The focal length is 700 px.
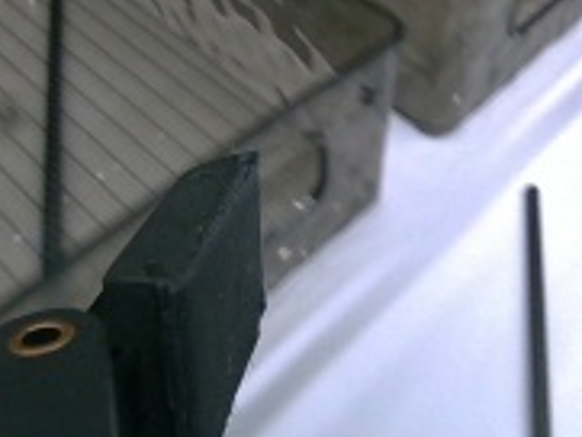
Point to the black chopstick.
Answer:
(535, 338)

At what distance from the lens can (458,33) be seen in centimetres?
22.3

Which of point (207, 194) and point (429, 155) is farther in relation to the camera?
point (429, 155)

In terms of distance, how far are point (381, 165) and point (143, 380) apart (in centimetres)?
17.0

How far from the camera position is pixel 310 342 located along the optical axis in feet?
0.733

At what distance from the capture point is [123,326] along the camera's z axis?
74 mm

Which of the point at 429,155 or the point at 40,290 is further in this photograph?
the point at 429,155

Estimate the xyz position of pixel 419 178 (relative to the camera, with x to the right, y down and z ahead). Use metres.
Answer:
(0.048, -0.015, 0.257)

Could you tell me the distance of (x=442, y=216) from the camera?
24.7 centimetres

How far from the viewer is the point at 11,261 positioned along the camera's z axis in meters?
0.245

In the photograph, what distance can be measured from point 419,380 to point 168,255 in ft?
0.505

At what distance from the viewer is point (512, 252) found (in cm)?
23.7

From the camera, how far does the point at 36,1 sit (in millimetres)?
319

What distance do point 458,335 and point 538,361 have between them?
26mm

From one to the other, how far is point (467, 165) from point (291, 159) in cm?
9.5

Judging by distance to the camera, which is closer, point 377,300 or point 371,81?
point 371,81

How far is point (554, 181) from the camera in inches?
9.97

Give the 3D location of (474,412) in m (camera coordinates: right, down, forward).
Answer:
(0.055, 0.058, 0.207)
